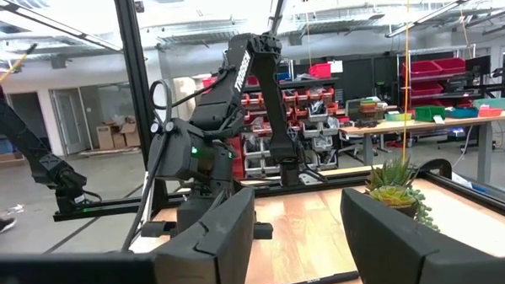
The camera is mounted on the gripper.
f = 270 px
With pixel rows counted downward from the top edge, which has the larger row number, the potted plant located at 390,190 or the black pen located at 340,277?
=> the black pen
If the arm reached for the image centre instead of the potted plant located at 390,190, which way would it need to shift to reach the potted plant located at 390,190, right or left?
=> right
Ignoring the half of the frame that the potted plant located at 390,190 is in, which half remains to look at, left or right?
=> left
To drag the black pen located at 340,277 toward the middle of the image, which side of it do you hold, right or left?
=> left
